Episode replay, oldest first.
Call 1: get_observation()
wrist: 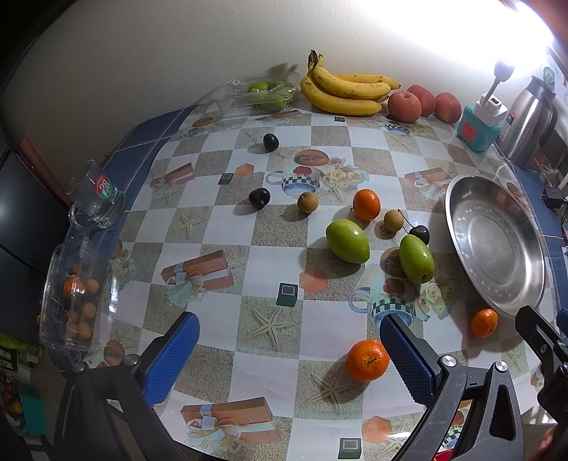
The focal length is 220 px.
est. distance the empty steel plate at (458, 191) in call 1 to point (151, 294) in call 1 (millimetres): 455
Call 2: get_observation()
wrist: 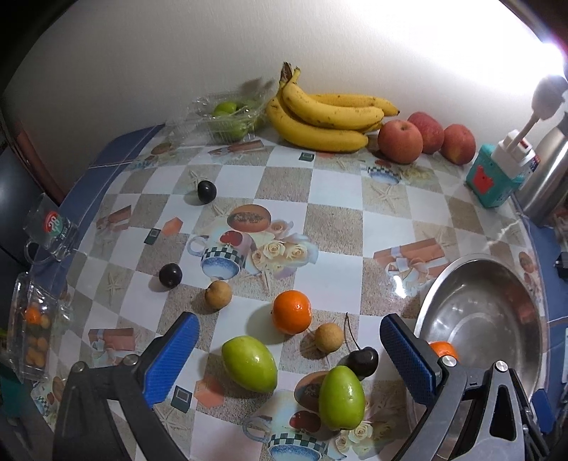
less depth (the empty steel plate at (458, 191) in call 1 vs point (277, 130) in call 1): empty steel plate at (458, 191) in call 1
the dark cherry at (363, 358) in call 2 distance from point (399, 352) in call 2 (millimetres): 86
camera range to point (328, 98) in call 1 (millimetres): 348
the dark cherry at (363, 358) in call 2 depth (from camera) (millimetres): 156
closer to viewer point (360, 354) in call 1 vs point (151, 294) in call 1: point (360, 354) in call 1
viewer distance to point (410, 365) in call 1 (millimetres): 71
